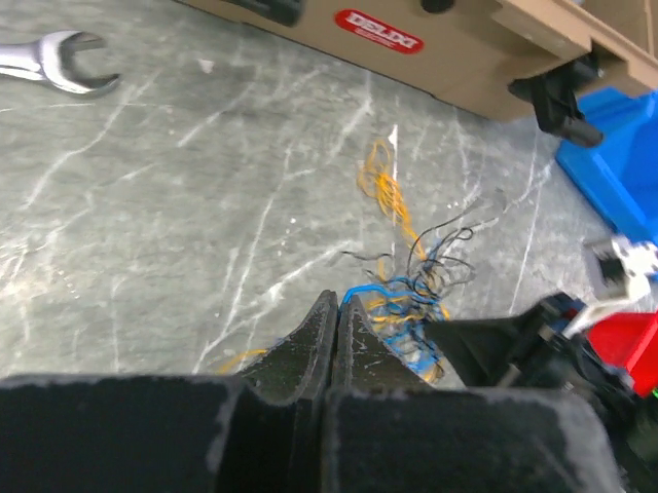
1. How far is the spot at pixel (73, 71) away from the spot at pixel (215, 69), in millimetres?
96 millimetres
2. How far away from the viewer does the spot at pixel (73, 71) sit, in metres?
0.303 metres
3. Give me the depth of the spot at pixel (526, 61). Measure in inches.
13.3 inches
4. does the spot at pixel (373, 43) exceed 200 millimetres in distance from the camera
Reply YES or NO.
YES
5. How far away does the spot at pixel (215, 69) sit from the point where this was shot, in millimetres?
350 millimetres
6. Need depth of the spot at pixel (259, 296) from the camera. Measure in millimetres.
348 millimetres
